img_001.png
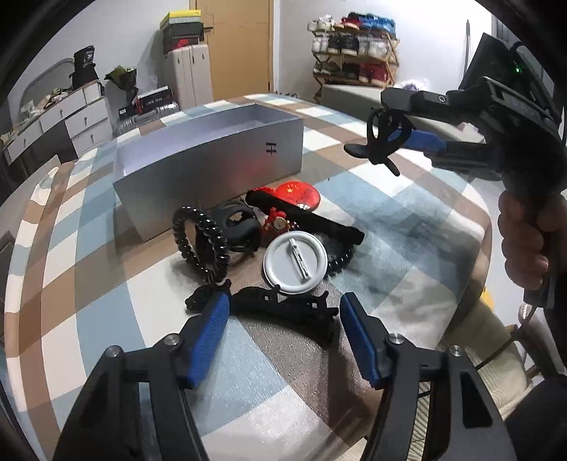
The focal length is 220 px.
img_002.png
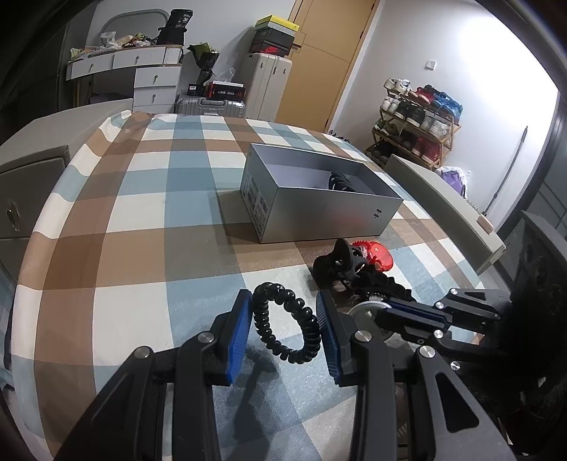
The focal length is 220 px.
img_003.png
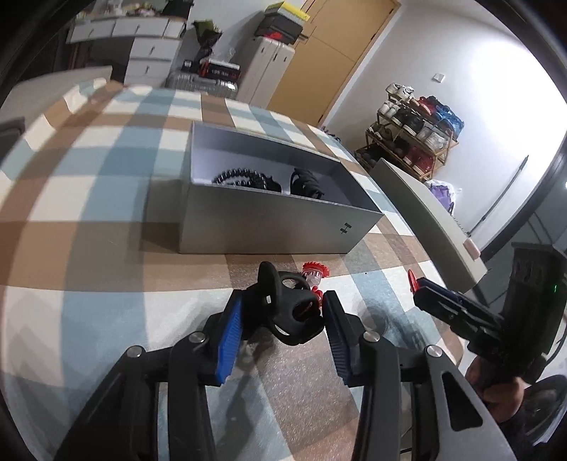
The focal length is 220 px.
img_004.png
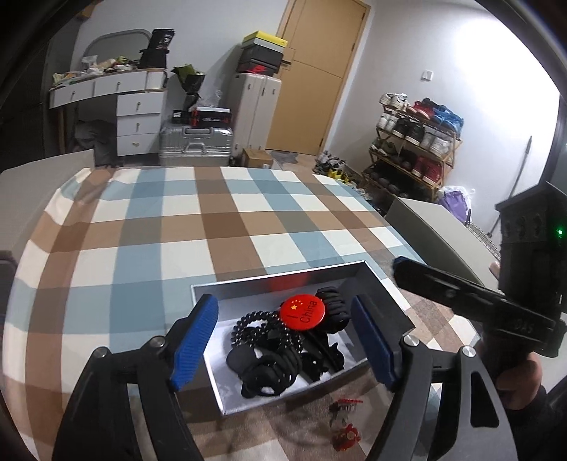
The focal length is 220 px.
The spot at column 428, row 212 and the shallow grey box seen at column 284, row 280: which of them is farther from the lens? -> spot at column 428, row 212
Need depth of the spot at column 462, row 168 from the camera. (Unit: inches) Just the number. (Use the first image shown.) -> 6
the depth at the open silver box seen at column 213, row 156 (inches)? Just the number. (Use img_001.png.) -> 6
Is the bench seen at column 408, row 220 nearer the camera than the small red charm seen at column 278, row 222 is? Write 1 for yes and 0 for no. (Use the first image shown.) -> 0
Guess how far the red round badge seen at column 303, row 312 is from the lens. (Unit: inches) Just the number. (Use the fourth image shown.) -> 8
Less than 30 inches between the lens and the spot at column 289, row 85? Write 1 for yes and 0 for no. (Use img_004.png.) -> 0
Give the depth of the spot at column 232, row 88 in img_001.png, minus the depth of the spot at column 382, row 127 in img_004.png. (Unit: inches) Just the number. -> 18
